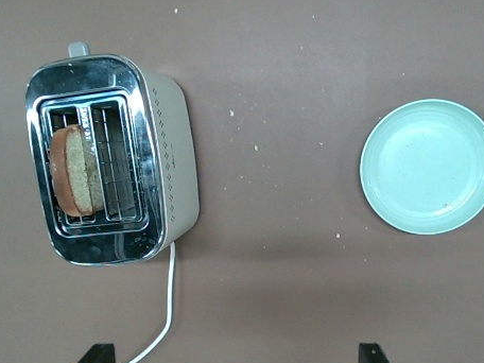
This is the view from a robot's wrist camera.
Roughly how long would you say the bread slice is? 3.9in.
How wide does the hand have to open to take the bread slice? 2.1in.
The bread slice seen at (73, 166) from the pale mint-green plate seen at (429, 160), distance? 19.0in.
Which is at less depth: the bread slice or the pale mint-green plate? The bread slice.
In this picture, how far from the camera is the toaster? 18.4in.
